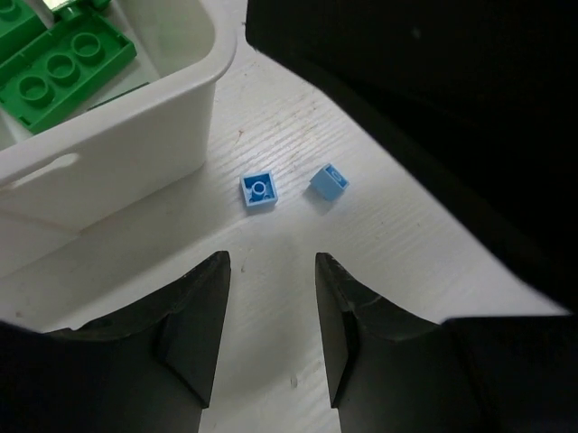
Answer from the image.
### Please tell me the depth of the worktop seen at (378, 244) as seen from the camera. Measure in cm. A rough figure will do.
19 centimetres

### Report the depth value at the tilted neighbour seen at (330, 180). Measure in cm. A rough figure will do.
18 centimetres

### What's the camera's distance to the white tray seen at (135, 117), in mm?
90 millimetres

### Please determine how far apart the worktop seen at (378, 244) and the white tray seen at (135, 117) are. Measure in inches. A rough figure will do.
5 inches

